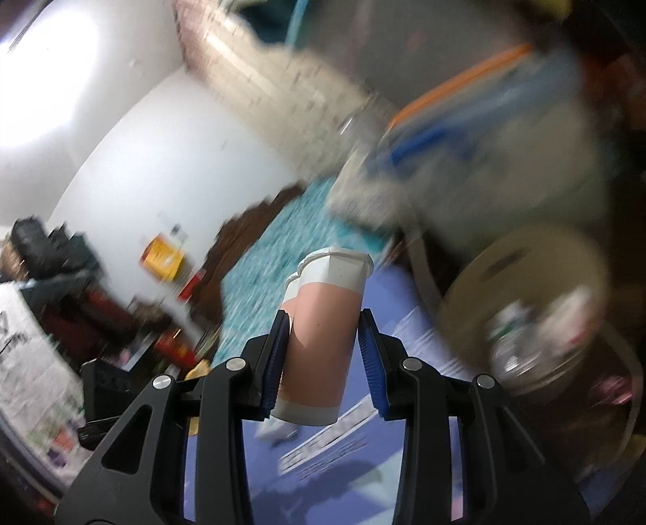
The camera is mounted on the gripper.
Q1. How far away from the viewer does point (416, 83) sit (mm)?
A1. approximately 297 mm

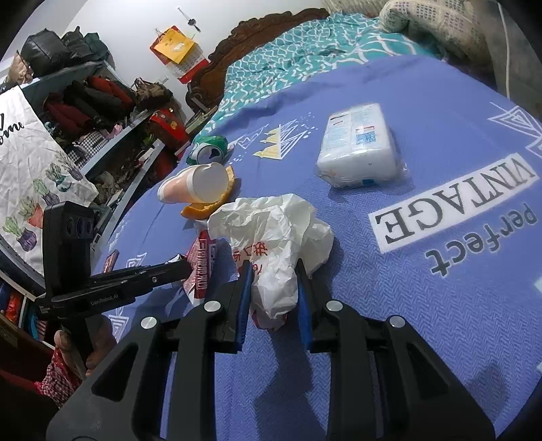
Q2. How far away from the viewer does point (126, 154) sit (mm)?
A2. approximately 1448 mm

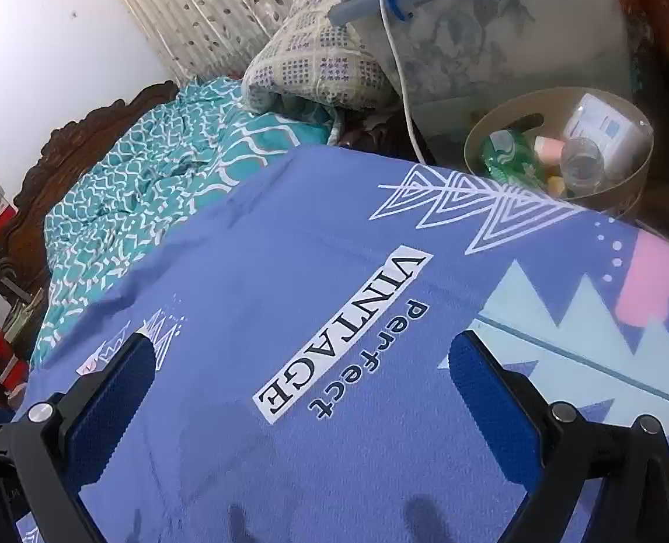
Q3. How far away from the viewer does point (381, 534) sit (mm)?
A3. approximately 148 mm

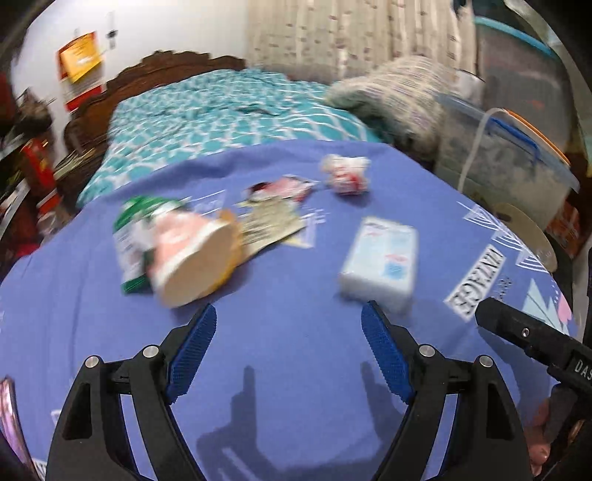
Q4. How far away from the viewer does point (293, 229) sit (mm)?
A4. approximately 266 mm

